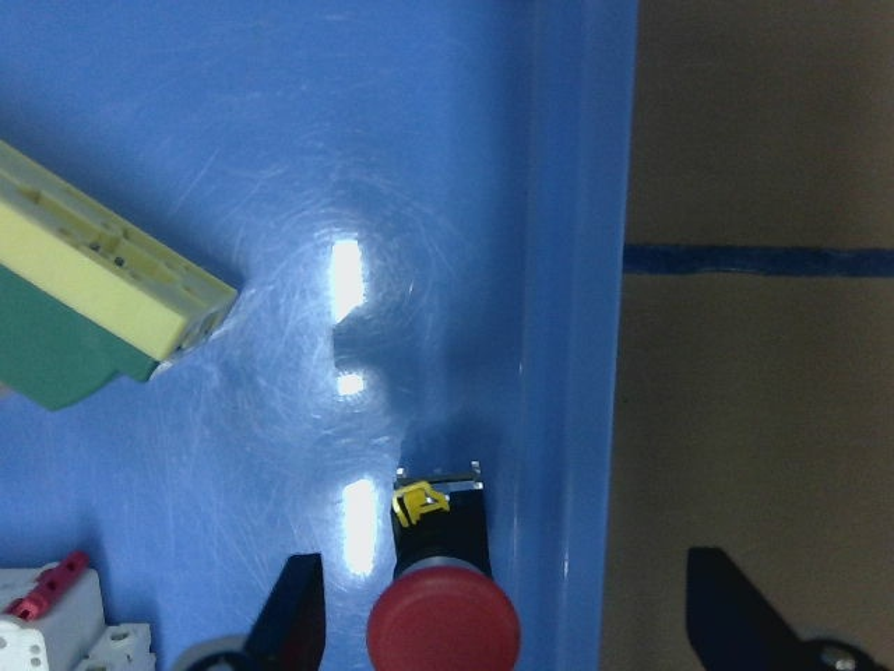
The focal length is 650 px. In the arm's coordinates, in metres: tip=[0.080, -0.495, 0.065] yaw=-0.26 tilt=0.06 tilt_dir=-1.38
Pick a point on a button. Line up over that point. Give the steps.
Button: pixel (443, 622)
Spot straight below the gripper: (488, 502)
Error right in the image ≈ -0.014 m
Error up in the image ≈ -0.011 m
Image right, in the arm's axes = (cos(yaw), sin(yaw)) = (cos(-0.26), sin(-0.26)) = (0.966, -0.257)
Image up, in the arm's axes = (-sin(yaw), cos(yaw)) = (0.257, 0.966)
Move = error right × image right + error up × image up = -0.014 × (0.966, -0.257) + (-0.011) × (0.257, 0.966) = (-0.016, -0.007) m
Goal = tip + move = (0.080, -0.495) + (-0.016, -0.007) = (0.064, -0.502) m
Distance to move = √((-0.016)² + (-0.007)²) = 0.017 m
Lined up before the move (within 0.02 m)? 0.017 < 0.02, so yes
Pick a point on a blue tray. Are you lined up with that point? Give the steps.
Blue tray: pixel (421, 139)
Spot straight below the gripper: (488, 502)
Error right in the image ≈ -0.017 m
Error up in the image ≈ 0.112 m
Image right, in the arm's axes = (cos(yaw), sin(yaw)) = (cos(-0.26), sin(-0.26)) = (0.966, -0.257)
Image up, in the arm's axes = (-sin(yaw), cos(yaw)) = (0.257, 0.966)
Move = error right × image right + error up × image up = -0.017 × (0.966, -0.257) + 0.112 × (0.257, 0.966) = (0.012, 0.113) m
Goal = tip + move = (0.080, -0.495) + (0.012, 0.113) = (0.092, -0.382) m
Distance to move = √(0.012² + 0.113²) = 0.114 m
Lined up (within 0.02 m)? 0.114 ≥ 0.02, so no
